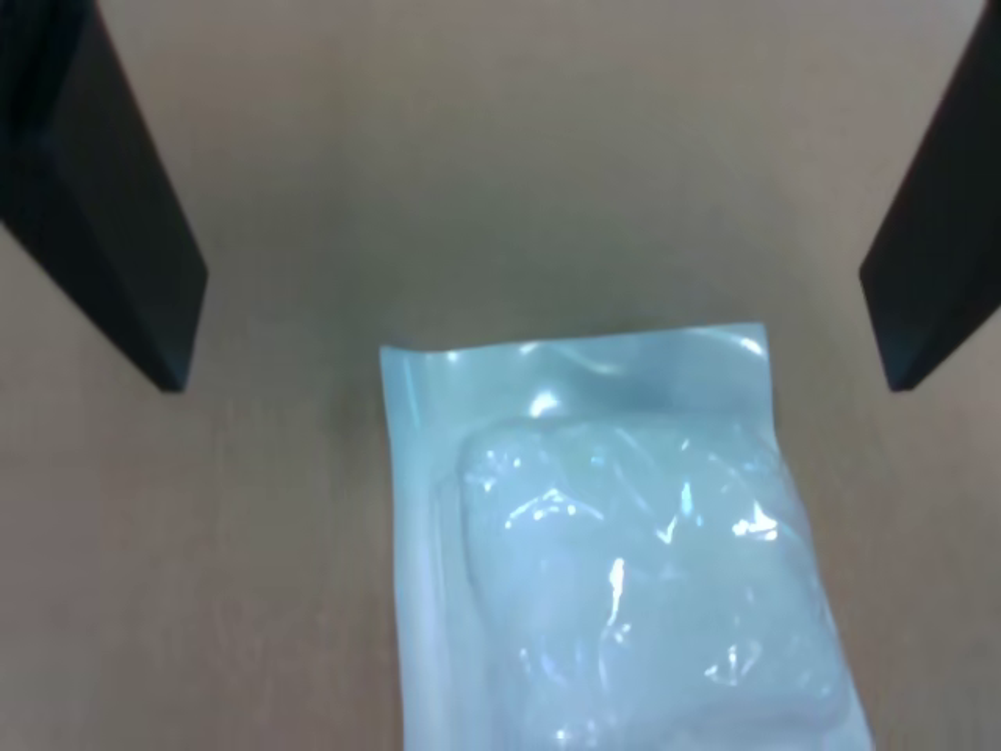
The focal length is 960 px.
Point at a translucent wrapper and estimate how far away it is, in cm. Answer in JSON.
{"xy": [610, 587], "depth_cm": 12.8}
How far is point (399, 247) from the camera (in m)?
0.19
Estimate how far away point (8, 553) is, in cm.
15.4
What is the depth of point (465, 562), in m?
0.14
